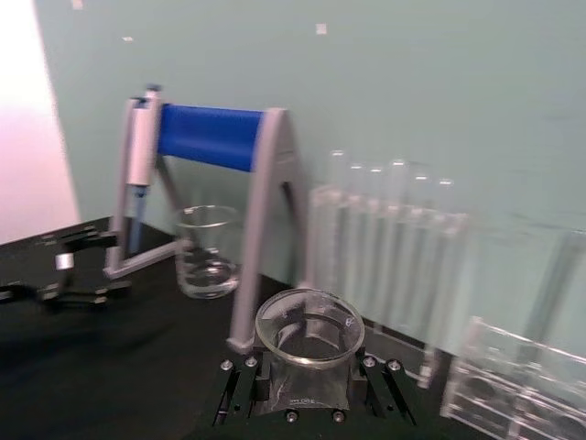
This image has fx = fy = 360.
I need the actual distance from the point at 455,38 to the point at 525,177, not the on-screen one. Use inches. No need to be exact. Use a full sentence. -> The 3D distance between the point at 455,38 and the point at 525,177 comes to 6 in.
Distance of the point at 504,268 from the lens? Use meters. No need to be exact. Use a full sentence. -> In this image, the depth of the point at 504,268 is roughly 0.37 m.
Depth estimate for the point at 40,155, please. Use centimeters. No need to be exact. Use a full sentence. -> The distance between the lens and the point at 40,155 is 94 cm.
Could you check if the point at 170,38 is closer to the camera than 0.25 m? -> No.
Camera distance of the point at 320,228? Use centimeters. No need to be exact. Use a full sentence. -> The point at 320,228 sits 43 cm from the camera.
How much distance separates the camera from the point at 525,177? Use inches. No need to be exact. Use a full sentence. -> The estimated depth of the point at 525,177 from the camera is 13 in.
